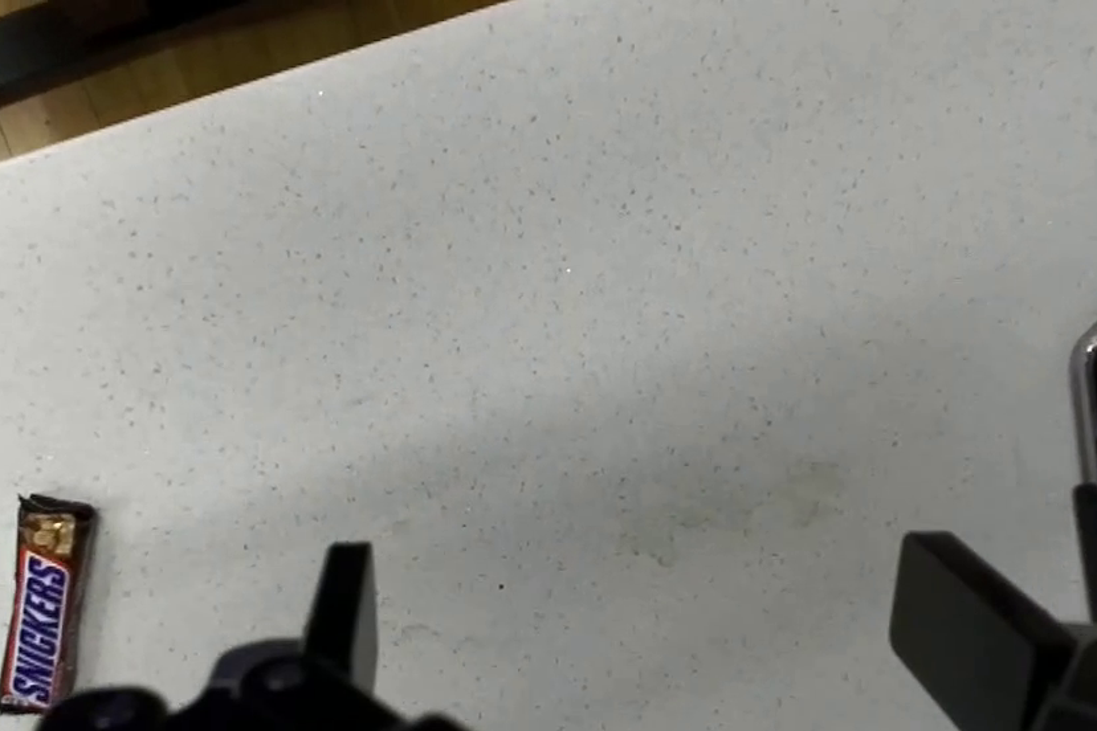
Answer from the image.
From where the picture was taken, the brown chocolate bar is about 0.47 m away.
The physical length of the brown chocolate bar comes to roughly 0.11 m.
